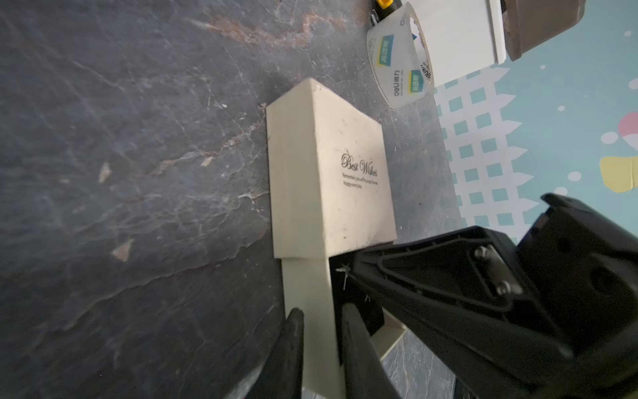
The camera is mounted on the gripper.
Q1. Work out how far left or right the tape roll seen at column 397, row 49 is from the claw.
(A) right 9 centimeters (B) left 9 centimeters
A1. A

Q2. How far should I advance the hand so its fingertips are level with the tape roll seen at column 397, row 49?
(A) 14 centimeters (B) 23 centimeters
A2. B

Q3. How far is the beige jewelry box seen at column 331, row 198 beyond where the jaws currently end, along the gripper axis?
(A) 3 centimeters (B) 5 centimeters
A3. A

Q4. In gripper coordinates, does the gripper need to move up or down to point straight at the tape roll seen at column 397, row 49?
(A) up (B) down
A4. A

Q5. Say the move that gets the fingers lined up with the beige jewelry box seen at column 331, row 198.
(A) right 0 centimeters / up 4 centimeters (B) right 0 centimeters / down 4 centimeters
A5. A

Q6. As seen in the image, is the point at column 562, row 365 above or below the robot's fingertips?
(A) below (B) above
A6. A

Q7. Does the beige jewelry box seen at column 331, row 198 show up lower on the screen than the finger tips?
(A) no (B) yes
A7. A

